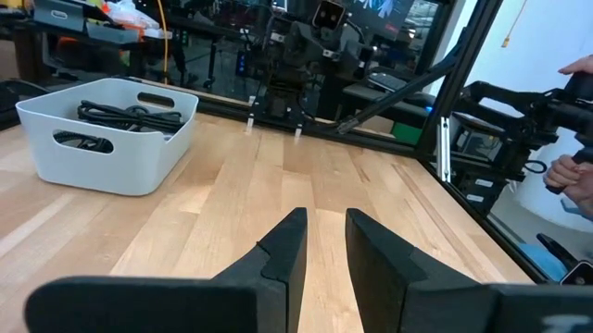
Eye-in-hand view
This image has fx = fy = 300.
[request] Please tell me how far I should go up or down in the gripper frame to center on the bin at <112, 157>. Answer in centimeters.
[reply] 4.3 centimeters down.
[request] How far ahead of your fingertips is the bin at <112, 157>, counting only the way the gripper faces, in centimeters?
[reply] About 21.0 centimeters.
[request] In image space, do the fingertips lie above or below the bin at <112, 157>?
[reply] Below.
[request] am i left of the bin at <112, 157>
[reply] No.
